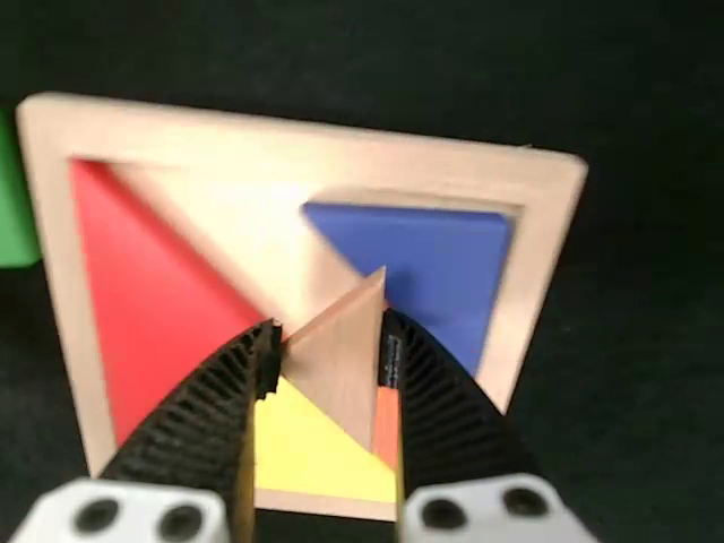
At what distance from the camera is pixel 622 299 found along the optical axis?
0.439 feet

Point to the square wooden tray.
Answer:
[283, 118]

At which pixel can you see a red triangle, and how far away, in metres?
[135, 293], 0.129 metres

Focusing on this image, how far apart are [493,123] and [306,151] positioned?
4.2 centimetres

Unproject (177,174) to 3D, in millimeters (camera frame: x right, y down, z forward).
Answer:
(-42, -21, 121)

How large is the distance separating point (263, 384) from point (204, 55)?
0.233 ft

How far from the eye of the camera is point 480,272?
0.422ft

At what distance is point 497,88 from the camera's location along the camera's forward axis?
0.364ft

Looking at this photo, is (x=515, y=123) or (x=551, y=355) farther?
(x=551, y=355)

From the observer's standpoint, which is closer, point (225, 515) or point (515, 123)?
point (225, 515)

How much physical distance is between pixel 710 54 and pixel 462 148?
0.176 feet

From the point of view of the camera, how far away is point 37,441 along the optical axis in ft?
0.547

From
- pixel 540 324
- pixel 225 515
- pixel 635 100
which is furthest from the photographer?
pixel 540 324

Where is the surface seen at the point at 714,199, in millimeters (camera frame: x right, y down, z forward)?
(84, -15, 120)

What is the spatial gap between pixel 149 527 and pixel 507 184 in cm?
9.5

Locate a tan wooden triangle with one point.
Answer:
(339, 361)

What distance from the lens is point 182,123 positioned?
0.373ft

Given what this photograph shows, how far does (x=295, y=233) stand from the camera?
0.418 ft

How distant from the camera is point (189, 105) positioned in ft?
0.376

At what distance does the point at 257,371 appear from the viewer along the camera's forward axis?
4.27 inches
